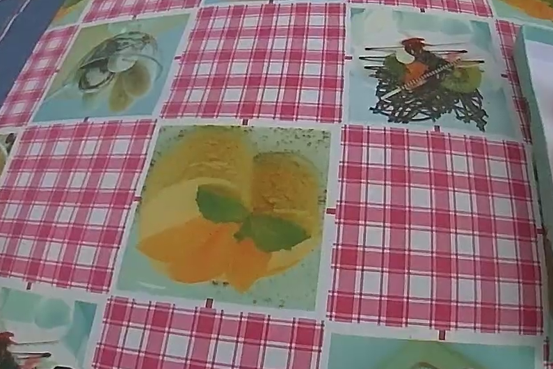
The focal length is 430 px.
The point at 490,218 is 0.0 cm above the table.
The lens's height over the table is 21.3 cm.
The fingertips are 8.1 cm off the table.
